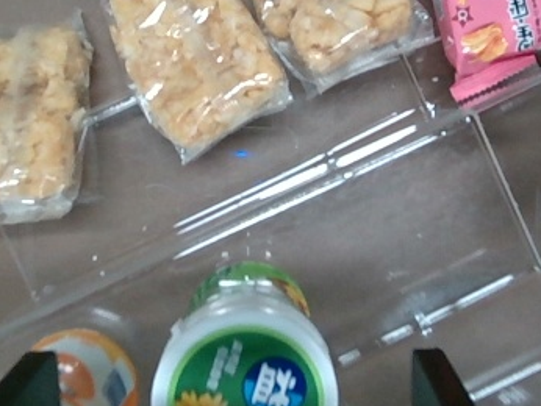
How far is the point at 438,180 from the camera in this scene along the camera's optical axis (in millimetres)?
346

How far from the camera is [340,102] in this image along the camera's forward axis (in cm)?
34.2

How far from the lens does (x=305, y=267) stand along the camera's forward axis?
34.9 cm

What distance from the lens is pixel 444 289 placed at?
0.350 metres

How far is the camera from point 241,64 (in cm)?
29.1

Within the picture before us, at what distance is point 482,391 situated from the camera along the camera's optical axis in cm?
35.4

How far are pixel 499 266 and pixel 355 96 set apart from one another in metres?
0.129

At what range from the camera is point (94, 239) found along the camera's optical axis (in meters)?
0.347

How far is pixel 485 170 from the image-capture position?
1.134ft

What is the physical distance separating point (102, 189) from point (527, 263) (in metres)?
0.248

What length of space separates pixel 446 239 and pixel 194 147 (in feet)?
0.509

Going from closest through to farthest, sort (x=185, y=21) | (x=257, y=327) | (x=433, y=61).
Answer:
(x=257, y=327)
(x=185, y=21)
(x=433, y=61)

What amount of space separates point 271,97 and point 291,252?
9.9cm

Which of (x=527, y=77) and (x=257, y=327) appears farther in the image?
(x=527, y=77)

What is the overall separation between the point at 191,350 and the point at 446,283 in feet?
0.693

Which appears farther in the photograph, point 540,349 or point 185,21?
point 540,349

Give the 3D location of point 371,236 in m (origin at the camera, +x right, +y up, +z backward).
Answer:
(0.058, -0.019, -0.348)

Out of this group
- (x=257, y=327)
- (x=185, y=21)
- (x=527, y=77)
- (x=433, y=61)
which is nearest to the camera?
(x=257, y=327)

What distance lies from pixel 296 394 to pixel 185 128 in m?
0.156

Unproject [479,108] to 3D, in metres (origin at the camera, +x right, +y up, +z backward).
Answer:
(0.108, 0.049, -0.308)

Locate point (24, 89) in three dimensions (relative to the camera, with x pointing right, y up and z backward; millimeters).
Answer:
(-126, 58, -304)

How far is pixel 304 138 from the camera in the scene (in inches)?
13.52

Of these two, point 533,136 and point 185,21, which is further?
point 533,136
